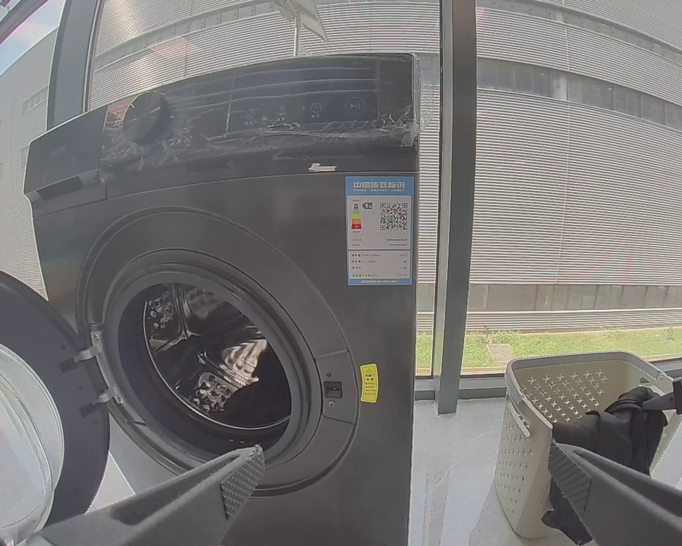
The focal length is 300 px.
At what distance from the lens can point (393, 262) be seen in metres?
0.310

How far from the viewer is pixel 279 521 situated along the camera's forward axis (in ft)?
1.479

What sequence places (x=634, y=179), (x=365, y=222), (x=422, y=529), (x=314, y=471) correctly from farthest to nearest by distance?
1. (x=634, y=179)
2. (x=422, y=529)
3. (x=314, y=471)
4. (x=365, y=222)

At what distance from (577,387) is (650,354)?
85.7cm

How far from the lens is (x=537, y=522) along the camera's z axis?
42.0cm

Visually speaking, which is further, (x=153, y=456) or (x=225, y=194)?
(x=153, y=456)

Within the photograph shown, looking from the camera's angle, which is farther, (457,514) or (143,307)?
(457,514)

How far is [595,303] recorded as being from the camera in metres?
0.887

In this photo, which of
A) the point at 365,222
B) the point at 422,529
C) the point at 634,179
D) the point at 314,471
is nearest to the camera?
the point at 365,222

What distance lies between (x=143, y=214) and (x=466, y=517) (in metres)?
0.848

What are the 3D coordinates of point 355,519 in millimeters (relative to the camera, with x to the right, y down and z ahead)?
(8, 414, 422)

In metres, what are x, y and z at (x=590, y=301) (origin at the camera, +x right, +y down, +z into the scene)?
(0.911, 0.095, 0.888)

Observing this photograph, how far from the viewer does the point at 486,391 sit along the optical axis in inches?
37.78

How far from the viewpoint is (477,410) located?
0.914 meters

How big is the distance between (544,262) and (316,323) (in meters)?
0.895

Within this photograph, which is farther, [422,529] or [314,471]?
[422,529]

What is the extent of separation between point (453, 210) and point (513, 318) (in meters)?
0.484

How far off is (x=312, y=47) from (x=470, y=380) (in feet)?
4.066

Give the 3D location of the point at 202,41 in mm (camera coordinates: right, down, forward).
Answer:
(-489, -769, 866)

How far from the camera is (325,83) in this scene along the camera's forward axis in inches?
10.92

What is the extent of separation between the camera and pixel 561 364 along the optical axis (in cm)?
56.6

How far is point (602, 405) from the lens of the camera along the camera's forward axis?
21.48 inches

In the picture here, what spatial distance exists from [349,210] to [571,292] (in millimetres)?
1007
